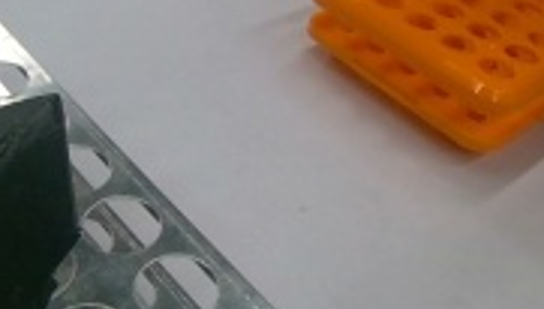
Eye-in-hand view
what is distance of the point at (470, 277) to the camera about 10.3 inches
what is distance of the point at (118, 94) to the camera about 12.5 inches
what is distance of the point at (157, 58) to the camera about 13.5 inches
